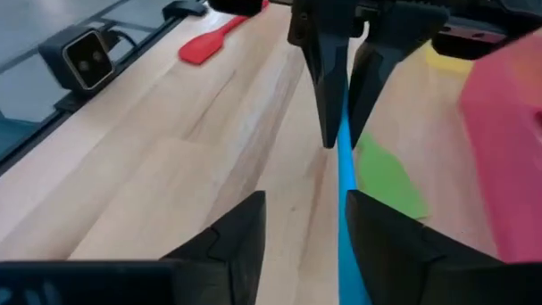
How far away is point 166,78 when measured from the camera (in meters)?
0.306

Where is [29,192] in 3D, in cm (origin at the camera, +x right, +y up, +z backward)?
(-17.4, -2.9, -21.1)

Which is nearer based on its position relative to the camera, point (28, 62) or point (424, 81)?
point (424, 81)

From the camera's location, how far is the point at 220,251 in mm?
61

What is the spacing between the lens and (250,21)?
1.294ft

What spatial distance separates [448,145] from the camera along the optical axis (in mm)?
251

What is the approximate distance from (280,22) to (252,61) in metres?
0.106

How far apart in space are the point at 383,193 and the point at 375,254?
5.76 inches

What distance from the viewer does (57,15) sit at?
203.7 centimetres

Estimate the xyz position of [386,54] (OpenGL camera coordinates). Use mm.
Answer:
(60, 51, -149)

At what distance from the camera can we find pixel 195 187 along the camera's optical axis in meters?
0.217

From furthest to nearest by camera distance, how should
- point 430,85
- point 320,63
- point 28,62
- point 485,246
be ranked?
point 28,62 > point 430,85 > point 485,246 > point 320,63

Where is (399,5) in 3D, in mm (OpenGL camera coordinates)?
(63, 72, -139)

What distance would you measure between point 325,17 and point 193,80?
0.194 m

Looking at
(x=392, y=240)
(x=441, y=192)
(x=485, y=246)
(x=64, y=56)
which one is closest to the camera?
(x=392, y=240)

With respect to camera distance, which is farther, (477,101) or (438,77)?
(438,77)

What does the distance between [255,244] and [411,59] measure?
340 mm

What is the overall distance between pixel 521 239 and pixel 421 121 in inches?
4.82

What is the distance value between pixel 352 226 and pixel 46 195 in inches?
8.64

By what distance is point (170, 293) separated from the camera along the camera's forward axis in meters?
0.036

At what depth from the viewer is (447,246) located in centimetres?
6.3

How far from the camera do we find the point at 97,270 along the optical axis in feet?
0.116

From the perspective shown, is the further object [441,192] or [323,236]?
[441,192]
